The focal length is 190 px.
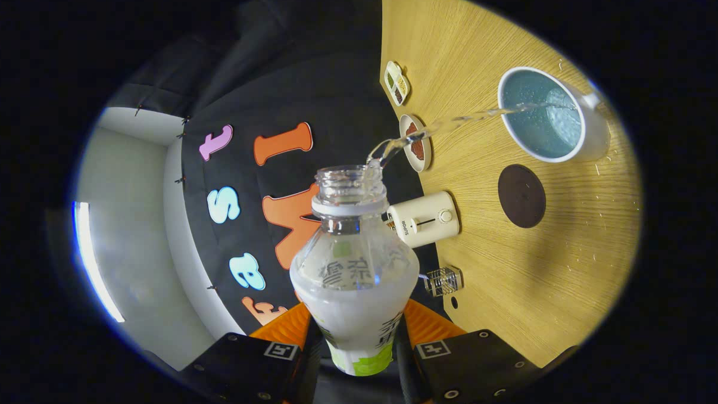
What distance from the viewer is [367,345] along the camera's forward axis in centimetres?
8.6

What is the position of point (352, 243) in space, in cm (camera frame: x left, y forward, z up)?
(0.3, 7.9, -2.0)

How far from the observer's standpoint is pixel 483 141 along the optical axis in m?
0.26

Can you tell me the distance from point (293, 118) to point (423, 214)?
2.359 feet

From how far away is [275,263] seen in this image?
0.77m

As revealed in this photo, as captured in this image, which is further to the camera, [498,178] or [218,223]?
[218,223]

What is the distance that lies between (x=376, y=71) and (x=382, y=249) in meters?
0.97

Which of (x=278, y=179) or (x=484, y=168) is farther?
(x=278, y=179)

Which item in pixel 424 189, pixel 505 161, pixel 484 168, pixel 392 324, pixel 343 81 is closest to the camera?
pixel 392 324

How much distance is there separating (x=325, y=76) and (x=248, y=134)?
1.587 ft

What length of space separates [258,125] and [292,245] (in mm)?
661

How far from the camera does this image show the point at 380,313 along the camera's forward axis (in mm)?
72

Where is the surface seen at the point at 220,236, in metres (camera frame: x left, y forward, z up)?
(0.709, 0.803, -0.187)

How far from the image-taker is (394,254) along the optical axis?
0.271 ft

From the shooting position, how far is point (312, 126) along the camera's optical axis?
750 mm

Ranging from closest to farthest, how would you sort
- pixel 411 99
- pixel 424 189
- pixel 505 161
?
pixel 505 161, pixel 411 99, pixel 424 189

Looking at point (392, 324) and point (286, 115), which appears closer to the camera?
point (392, 324)

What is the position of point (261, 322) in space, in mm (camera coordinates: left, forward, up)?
(566, 802, -776)

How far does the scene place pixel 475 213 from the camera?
1.161 feet

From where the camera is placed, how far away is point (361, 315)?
0.07 m

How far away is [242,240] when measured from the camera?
78.7 cm

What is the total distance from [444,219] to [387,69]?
537 mm

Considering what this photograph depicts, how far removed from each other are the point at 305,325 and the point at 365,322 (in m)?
0.04
